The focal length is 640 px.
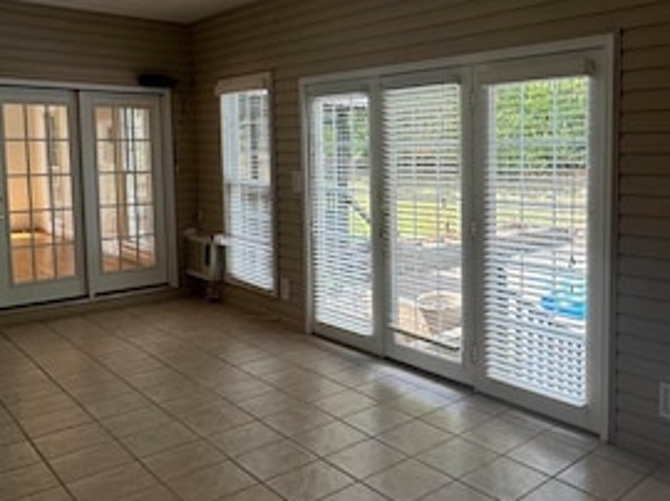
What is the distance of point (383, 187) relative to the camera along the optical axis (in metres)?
4.46

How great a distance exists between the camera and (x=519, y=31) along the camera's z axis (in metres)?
3.30

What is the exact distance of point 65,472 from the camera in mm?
3447

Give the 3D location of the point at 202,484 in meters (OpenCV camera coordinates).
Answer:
(-0.53, 1.04, 3.18)

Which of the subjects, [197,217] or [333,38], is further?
[197,217]

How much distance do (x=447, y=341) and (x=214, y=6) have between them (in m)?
3.75

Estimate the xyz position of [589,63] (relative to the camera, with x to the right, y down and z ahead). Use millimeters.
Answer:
(1292, -947, 2937)

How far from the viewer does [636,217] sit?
9.26ft

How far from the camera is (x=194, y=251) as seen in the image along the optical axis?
6890 mm

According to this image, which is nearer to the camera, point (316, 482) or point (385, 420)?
point (316, 482)

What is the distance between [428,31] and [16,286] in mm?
4438

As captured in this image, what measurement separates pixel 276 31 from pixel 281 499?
3830 millimetres

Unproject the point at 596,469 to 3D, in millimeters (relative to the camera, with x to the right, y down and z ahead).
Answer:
(1264, 1039, 2911)

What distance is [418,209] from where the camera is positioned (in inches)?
164

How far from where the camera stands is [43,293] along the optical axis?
653 centimetres

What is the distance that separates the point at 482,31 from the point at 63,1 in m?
4.04

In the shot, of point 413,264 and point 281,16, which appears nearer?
point 413,264

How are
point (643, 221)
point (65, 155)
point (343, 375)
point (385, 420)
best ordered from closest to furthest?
1. point (643, 221)
2. point (385, 420)
3. point (343, 375)
4. point (65, 155)

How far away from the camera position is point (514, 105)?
3.39 metres

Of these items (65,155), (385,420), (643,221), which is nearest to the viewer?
(643,221)

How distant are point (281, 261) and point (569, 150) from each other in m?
3.15

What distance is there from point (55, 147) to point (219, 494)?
4.40m

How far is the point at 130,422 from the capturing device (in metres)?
3.96
